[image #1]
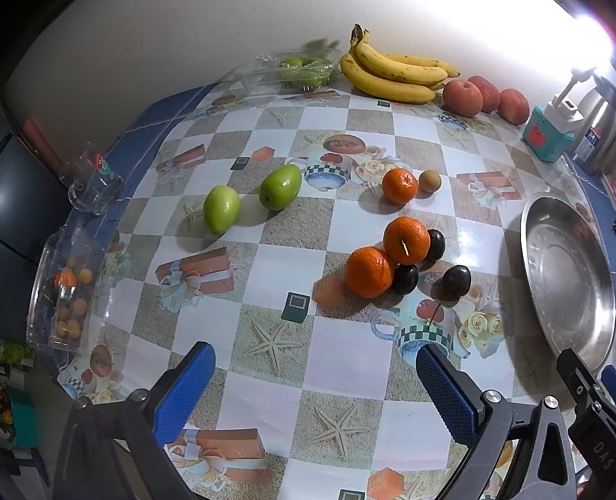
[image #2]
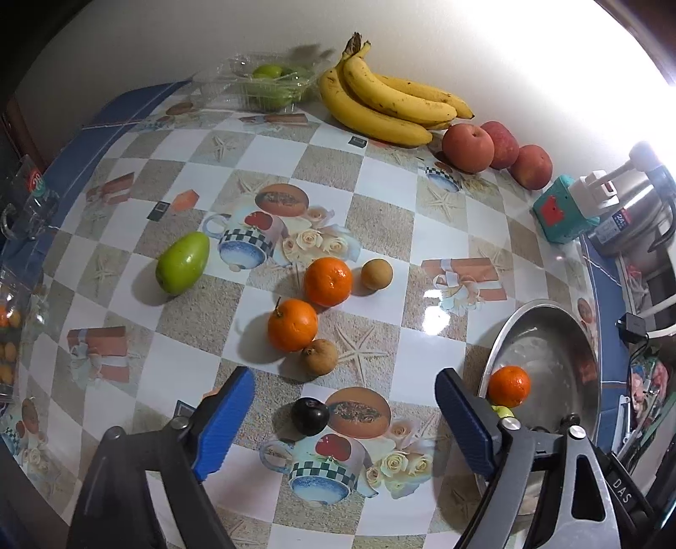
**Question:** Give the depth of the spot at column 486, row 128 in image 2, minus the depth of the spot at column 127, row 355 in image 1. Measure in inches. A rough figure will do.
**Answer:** 4

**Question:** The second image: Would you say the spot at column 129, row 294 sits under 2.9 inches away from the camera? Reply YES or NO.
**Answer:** NO

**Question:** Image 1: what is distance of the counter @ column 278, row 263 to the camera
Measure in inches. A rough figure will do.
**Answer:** 9

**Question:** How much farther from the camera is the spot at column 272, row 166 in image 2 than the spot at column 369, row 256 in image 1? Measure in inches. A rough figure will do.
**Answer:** 3

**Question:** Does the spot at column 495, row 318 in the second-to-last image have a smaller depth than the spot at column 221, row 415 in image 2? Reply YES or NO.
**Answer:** NO

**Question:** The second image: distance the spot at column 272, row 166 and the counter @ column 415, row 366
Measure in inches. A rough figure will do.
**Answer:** 10

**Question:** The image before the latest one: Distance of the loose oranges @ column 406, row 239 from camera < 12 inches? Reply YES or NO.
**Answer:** YES

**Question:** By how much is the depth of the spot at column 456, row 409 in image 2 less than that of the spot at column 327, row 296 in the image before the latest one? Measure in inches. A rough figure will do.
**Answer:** 4

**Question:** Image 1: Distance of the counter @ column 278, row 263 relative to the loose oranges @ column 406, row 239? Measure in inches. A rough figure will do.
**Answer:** 5

